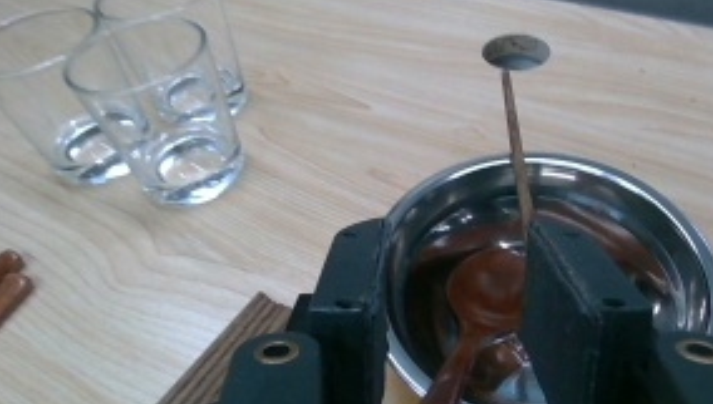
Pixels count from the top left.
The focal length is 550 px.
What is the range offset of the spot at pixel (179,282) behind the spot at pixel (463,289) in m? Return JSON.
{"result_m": 0.064}
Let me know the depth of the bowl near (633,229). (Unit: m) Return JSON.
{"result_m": 0.226}
